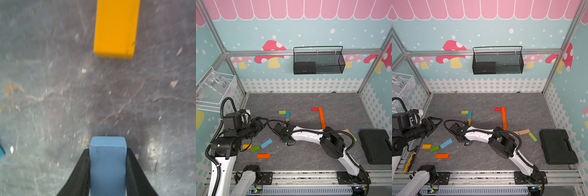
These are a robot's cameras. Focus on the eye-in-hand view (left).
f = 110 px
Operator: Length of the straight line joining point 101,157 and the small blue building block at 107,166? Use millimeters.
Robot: 8 millimeters.
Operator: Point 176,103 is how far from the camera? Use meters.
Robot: 0.086 meters.
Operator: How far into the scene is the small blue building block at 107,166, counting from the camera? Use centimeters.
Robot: 8.5 centimeters.
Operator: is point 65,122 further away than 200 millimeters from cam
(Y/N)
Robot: N.
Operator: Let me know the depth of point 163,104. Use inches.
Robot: 3.5 inches.
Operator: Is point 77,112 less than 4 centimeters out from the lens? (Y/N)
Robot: N.
